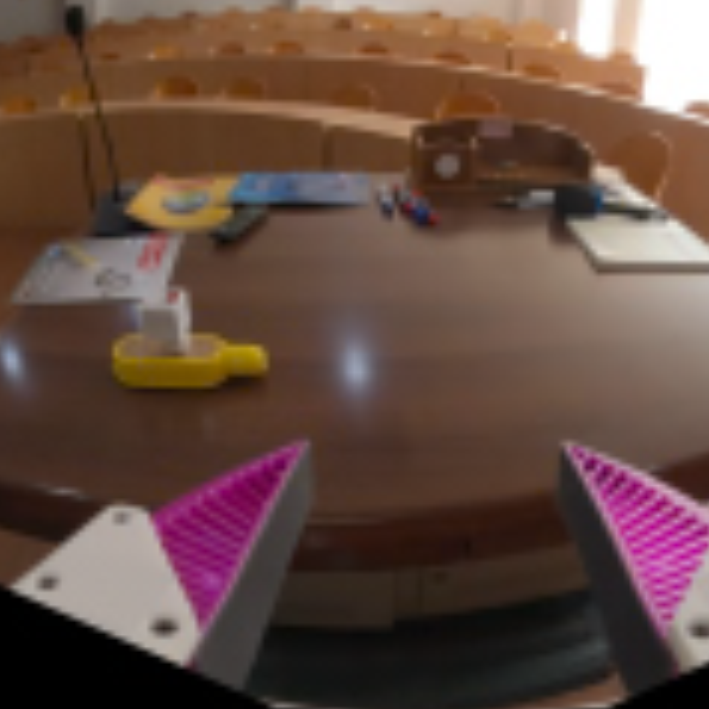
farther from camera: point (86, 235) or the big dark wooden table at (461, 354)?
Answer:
My answer is point (86, 235).
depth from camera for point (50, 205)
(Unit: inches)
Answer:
Close to 115.5 inches.
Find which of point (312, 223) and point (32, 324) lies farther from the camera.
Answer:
My answer is point (312, 223).
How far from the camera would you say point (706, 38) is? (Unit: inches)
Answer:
Its depth is about 151.7 inches.
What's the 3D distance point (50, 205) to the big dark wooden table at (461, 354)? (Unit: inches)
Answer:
130.3 inches or so.
